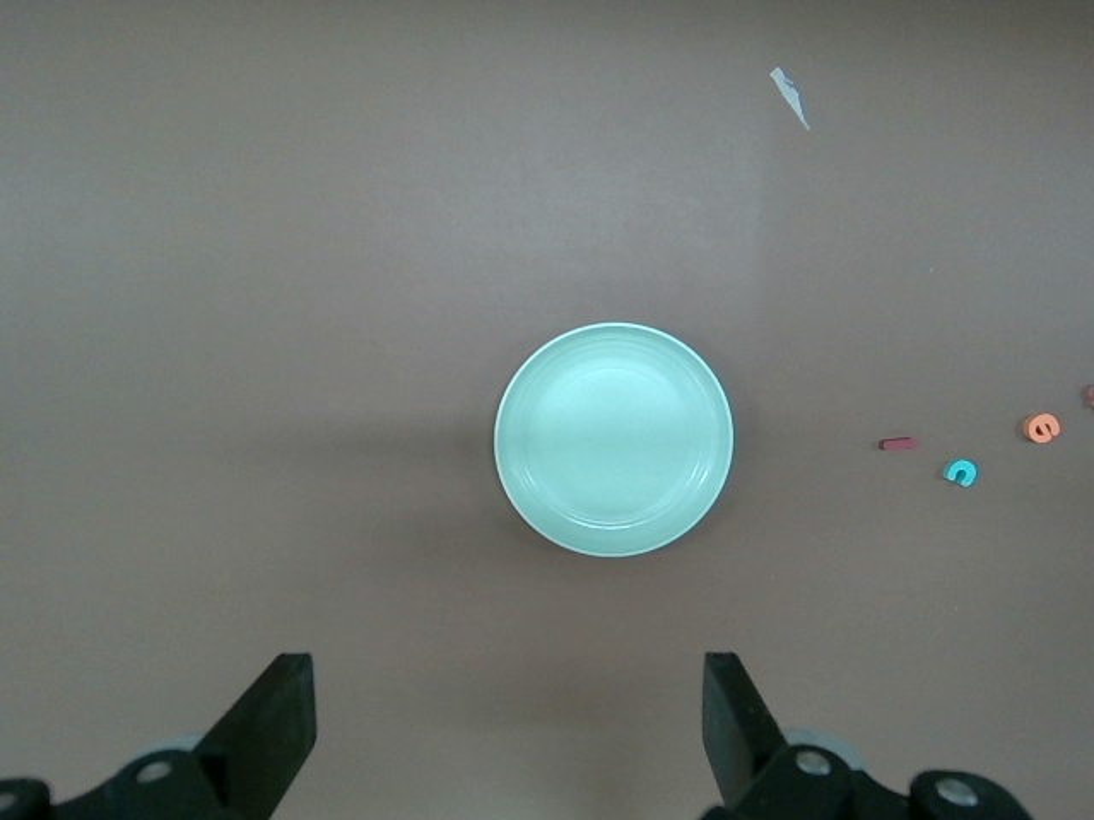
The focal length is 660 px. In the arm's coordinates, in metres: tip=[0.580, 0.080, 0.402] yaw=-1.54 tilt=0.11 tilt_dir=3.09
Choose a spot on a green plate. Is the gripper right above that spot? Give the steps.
Green plate: at (612, 439)
Spot straight below the gripper: (544, 399)
Gap right in the picture ≈ 0.058 m
Gap up in the picture ≈ -0.037 m
Picture right, in the arm's axes = (cos(yaw), sin(yaw)) = (cos(-1.54), sin(-1.54)) = (0.031, -1.000)
Picture up, in the arm's axes = (-sin(yaw), cos(yaw)) = (1.000, 0.031)
Move = gap right × picture right + gap up × picture up = 0.058 × (0.031, -1.000) + (-0.037) × (1.000, 0.031) = (-0.035, -0.059) m
Target = tip + move = (0.580, 0.080) + (-0.035, -0.059) = (0.545, 0.021) m
Distance to move = √((-0.035)² + (-0.059)²) = 0.069 m
Lined up (within 0.02 m)? 0.069 ≥ 0.02, so no
